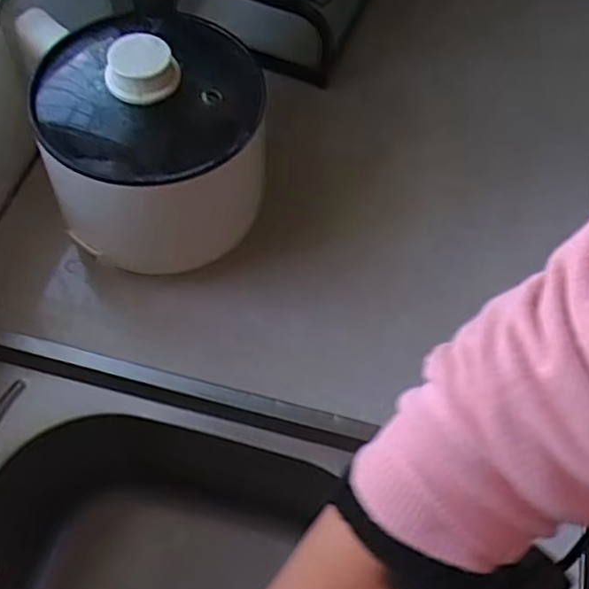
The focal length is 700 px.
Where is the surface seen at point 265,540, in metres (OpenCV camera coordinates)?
(-0.027, 0.227, 0.639)

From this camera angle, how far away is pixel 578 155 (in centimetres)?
68.5

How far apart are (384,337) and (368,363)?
26mm

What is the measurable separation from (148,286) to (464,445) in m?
0.351

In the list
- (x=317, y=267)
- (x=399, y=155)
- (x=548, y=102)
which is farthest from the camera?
(x=548, y=102)

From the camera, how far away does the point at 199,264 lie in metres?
0.563

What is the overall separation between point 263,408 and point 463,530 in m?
0.269

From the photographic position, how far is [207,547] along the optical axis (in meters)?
0.633

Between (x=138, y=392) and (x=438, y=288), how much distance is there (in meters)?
0.264

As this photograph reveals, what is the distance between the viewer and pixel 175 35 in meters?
0.516

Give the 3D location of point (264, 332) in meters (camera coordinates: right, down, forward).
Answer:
(-0.024, 0.031, 0.564)

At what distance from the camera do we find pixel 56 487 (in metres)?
0.607

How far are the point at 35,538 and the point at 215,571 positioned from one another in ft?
0.527

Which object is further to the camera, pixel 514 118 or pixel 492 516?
pixel 514 118

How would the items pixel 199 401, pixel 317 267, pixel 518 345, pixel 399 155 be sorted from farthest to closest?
1. pixel 399 155
2. pixel 317 267
3. pixel 199 401
4. pixel 518 345

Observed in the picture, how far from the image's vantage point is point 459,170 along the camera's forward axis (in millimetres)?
684

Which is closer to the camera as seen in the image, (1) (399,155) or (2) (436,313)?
(2) (436,313)

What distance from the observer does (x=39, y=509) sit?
1.975 ft

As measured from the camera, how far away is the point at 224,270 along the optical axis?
569mm

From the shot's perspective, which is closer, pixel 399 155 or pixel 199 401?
pixel 199 401

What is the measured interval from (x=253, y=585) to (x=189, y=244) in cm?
31.9

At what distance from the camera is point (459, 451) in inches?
10.72

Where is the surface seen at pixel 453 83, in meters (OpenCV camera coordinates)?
(0.171, -0.228, 0.757)
